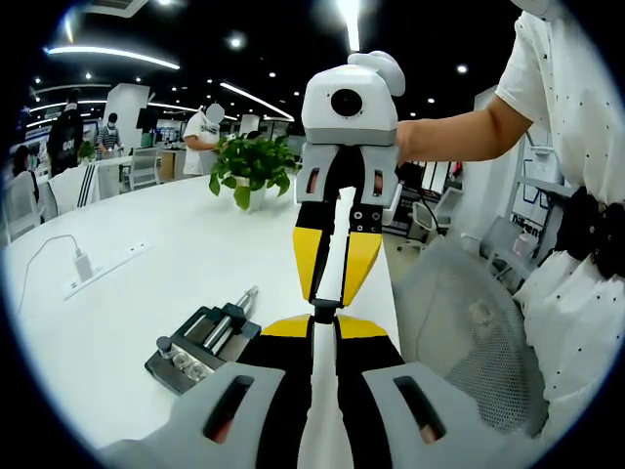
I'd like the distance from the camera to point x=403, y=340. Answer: about 11.9 inches
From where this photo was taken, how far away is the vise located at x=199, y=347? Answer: about 7.0 inches
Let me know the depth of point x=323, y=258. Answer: about 5.4 inches
